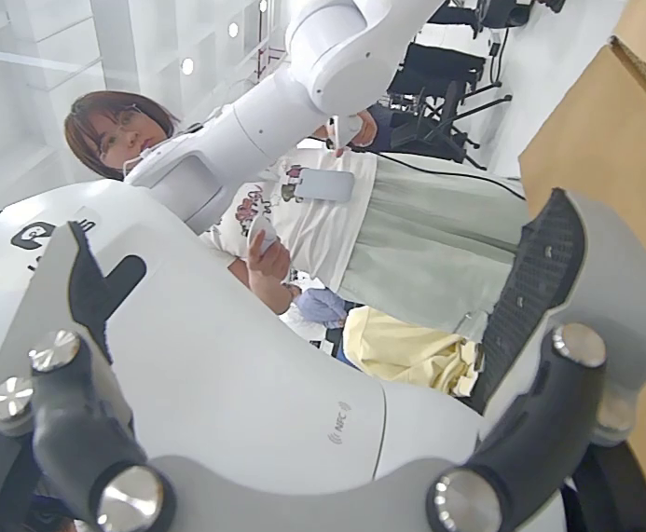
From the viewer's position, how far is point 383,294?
88.8cm

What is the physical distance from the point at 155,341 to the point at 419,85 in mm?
3499

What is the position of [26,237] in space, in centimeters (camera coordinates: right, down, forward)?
(-24.3, -2.3, 35.3)

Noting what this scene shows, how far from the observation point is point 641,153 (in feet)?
0.846

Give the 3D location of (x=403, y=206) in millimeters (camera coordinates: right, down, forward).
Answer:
(148, -117, 868)

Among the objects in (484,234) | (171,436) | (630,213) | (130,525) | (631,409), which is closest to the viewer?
(130,525)

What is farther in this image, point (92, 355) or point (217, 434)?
point (217, 434)

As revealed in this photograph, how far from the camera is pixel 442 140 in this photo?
3.213m

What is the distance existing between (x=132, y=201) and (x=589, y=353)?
423mm

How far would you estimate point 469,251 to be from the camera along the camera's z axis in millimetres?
845

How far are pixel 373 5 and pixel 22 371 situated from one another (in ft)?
1.383

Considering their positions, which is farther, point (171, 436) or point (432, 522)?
point (171, 436)

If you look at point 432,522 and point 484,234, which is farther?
point 484,234

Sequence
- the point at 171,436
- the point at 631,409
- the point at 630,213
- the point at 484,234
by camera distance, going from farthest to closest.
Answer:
the point at 484,234, the point at 171,436, the point at 630,213, the point at 631,409

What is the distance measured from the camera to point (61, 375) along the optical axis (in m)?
0.076

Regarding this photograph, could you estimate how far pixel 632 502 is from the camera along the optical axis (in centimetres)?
7.2

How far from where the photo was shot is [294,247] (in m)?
0.897

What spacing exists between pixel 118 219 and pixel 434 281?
0.603 meters

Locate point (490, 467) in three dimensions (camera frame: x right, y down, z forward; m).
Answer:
(0.024, 0.029, 0.067)

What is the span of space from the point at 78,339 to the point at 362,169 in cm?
84.2

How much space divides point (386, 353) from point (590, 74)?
1249mm

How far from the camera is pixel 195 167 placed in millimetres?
549

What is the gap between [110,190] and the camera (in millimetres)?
428
